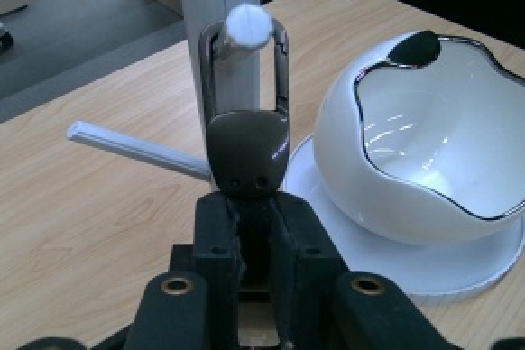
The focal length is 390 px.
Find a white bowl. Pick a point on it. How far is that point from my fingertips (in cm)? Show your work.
Where the fingertips would meet: at (242, 228), depth ~ 11.4 cm
White bowl: at (433, 136), depth ~ 28.3 cm
Ahead = object depth - fingertip depth = 28.3 - 11.4 = 16.9 cm
Right of the fingertips ~ 15.4 cm
Down from the fingertips ~ -5.6 cm
Distance = sqrt(ahead**2 + right**2 + down**2) = sqrt(16.9**2 + 15.4**2 + (-5.6)**2) = 23.5 cm
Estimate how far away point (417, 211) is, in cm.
20.6
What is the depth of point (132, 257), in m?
0.29
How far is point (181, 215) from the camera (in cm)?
30.8
